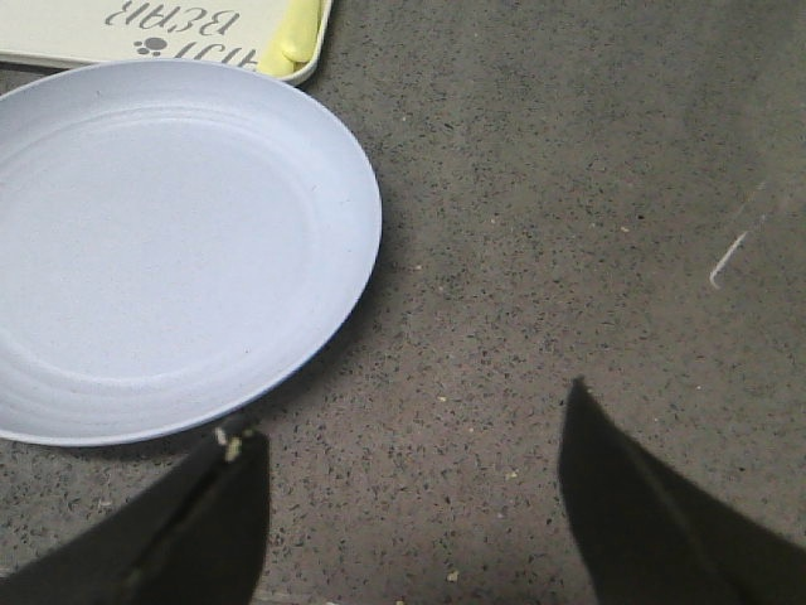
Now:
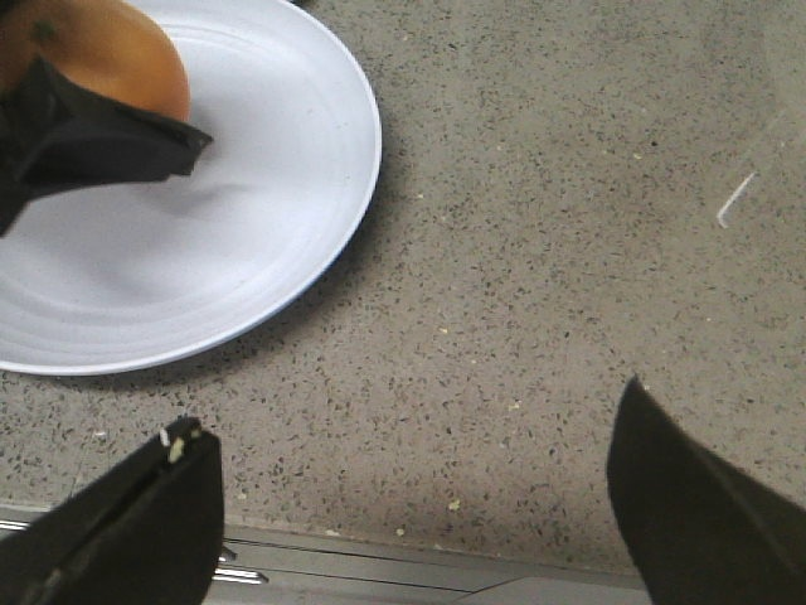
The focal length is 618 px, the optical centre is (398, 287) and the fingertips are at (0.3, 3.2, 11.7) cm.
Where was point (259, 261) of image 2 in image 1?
[265, 331]
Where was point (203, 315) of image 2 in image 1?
[210, 385]
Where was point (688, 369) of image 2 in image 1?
[680, 438]
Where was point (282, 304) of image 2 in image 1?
[287, 374]
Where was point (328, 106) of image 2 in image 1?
[331, 182]
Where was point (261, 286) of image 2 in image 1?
[266, 356]
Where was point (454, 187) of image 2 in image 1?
[450, 258]
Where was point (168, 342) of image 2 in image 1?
[175, 412]
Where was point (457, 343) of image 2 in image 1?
[455, 411]
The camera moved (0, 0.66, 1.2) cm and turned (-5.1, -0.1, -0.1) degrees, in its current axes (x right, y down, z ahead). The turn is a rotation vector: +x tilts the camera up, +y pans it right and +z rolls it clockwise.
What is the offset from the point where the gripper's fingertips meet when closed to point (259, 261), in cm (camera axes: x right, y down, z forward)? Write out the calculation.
In image 1: (265, 331)
Lens distortion: small
Corrected for the turn = (265, 331) rotated by (5.1, 0.1, 0.1) degrees = (266, 276)
Shift in y = 276 − 261 = 15 px
Pixels from centre = 276 − 287 = -11 px
Depth = (focal length × move down − pixels from centre × move ahead) ÷ shift = (618 × 0.66 − (-11) × 1.2) ÷ 15 = (407.88 − (-13.2)) ÷ 15 = 421.08 ÷ 15 = 28.1 cm
Right of the camera = (x − centre x) × depth ÷ focal length = (259 − 398) × 28.1 ÷ 618 = -6.3 cm
Down from the camera = (y − centre y) × depth ÷ focal length = (261 − 287) × 28.1 ÷ 618 = -1.2 cm
From the fingertips = (right, down, depth) − fingertips = (-6.3, -1.2, 28.1) − (0.3, 3.2, 11.7) = (-6.6, -4.4, 16.4) cm
Between the fingers? no
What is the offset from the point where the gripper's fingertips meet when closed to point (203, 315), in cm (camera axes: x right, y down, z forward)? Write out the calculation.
In image 1: (210, 385)
Lens distortion: small
Corrected for the turn = (210, 385) rotated by (5.1, 0.1, 0.1) degrees = (213, 329)
Shift in y = 329 − 315 = 14 px
Pixels from centre = 329 − 287 = 42 px
Depth = (focal length × move down − pixels from centre × move ahead) ÷ shift = (618 × 0.66 − 42 × 1.2) ÷ 14 = (407.88 − 50.4) ÷ 14 = 357.48 ÷ 14 = 25.5 cm
Right of the camera = (x − centre x) × depth ÷ focal length = (203 − 398) × 25.5 ÷ 618 = -8.0 cm
Down from the camera = (y − centre y) × depth ÷ focal length = (315 − 287) × 25.5 ÷ 618 = 1.2 cm
From the fingertips = (right, down, depth) − fingertips = (-8.0, 1.2, 25.5) − (0.3, 3.2, 11.7) = (-8.3, -2.0, 13.8) cm
Between the fingers? no
